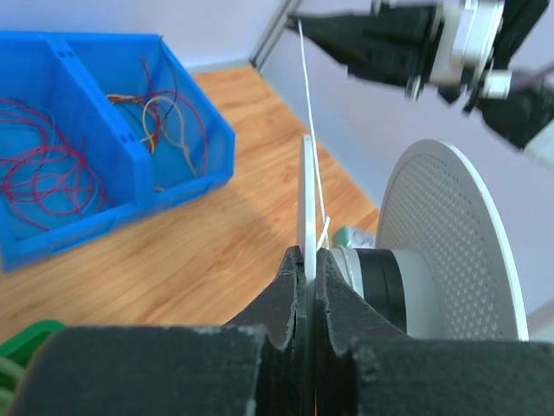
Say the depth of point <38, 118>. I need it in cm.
Depth: 53.5 cm.
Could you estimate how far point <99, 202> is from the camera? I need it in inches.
I'd say 20.3 in.
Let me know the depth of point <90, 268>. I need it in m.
Point <90, 268> sits about 0.470 m away.
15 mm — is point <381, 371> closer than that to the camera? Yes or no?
no
